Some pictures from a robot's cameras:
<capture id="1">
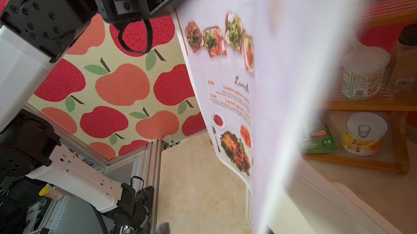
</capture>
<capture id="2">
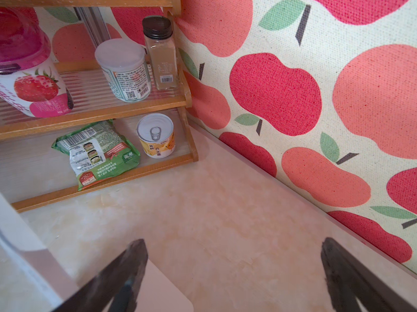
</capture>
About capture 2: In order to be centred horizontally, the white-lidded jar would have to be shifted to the right.
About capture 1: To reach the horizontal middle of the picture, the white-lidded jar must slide left.
